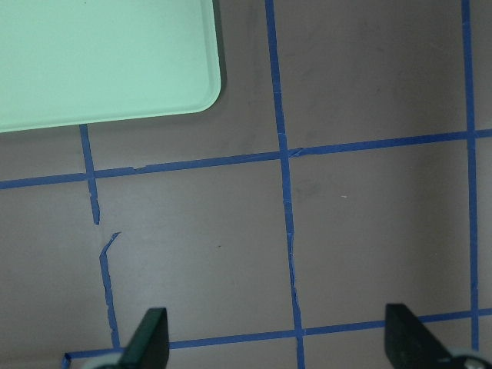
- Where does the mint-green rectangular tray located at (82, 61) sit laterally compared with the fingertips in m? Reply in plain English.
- I need to move sideways to line up with the mint-green rectangular tray, and the move is 0.212 meters to the left.
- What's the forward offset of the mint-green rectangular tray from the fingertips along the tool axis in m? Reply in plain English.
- Depth-wise, along the approach, the mint-green rectangular tray lies in front of the fingers by 0.284 meters.
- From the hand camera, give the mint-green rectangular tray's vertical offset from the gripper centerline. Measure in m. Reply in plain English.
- The end-effector-frame vertical offset from the gripper line to the mint-green rectangular tray comes out to 0.178 meters up.
